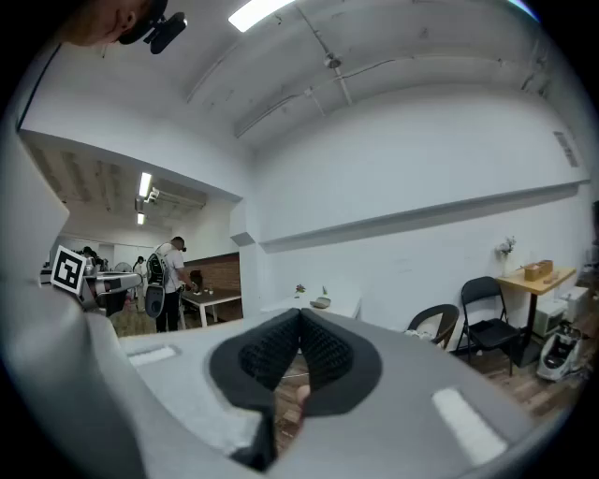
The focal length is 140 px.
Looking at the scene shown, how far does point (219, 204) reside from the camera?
2.829m

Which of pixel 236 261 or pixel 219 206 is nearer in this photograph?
pixel 236 261

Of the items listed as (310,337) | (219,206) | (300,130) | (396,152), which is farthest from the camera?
(219,206)

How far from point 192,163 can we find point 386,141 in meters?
2.228

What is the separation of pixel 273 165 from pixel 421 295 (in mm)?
2475

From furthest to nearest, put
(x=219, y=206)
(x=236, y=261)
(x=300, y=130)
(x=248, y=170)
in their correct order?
(x=219, y=206) → (x=236, y=261) → (x=248, y=170) → (x=300, y=130)

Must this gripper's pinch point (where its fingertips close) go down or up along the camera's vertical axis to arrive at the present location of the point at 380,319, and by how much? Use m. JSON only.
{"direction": "down", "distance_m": 0.769}

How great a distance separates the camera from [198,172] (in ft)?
4.630

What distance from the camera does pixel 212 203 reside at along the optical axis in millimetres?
3031

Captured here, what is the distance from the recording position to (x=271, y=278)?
6.445 feet

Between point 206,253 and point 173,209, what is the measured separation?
268.3cm

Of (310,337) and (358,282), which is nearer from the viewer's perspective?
(310,337)

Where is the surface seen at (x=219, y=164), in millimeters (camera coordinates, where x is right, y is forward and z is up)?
(-1124, 1674, 1037)

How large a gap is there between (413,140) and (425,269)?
1308mm

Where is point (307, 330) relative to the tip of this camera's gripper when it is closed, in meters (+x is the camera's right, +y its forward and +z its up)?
(0.012, -0.010, -0.018)

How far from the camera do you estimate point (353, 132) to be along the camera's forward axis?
1401 millimetres

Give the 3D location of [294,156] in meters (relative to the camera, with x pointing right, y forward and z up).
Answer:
(-0.083, 1.810, 1.147)

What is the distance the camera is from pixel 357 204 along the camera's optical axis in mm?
1314

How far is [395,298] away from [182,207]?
5.743 meters

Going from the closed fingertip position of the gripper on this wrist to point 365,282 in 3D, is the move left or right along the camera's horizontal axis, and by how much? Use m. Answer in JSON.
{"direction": "right", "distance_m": 0.675}

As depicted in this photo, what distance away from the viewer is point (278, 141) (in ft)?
6.689

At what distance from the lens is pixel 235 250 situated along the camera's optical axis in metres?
2.310

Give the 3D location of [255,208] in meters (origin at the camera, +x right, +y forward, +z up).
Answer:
(-0.672, 2.058, 0.461)

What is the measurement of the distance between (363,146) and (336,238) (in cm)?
108.6

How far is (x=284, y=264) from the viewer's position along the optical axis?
6.154 feet

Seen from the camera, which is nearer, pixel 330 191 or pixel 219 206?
pixel 330 191

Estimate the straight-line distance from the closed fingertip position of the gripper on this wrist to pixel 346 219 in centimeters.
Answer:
135.4
